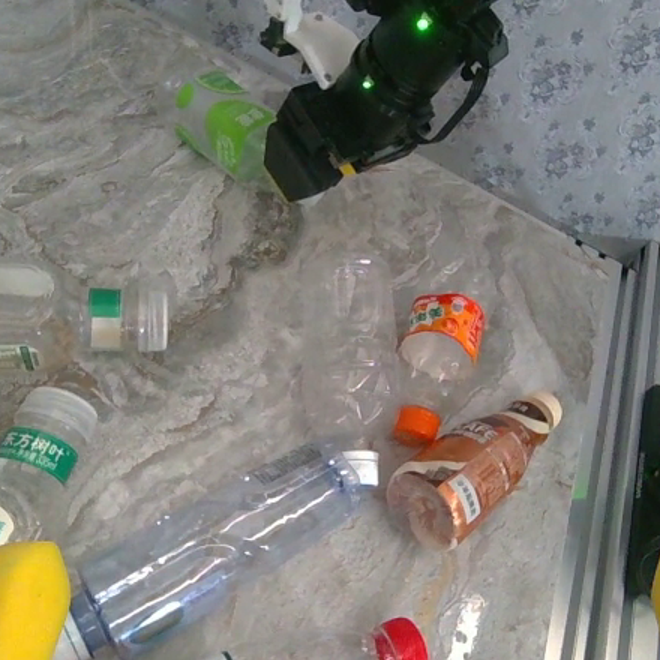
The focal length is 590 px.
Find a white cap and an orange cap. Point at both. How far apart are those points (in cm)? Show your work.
White cap: pixel (71, 653), depth ≈ 27.1 cm
Orange cap: pixel (419, 425), depth ≈ 40.4 cm
Offset in the image plane ≈ 19.9 cm
Depth offset = 40.4 - 27.1 = 13.3 cm
Straight-line distance = √(offset in the image plane² + depth offset²) = √(19.9² + 13.3²) = 23.9 cm
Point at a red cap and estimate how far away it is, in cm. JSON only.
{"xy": [401, 647], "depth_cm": 30.9}
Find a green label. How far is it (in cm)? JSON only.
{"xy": [24, 444], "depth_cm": 30.4}
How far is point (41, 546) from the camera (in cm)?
8.8
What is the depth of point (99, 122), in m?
0.509
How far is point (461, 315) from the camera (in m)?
0.433
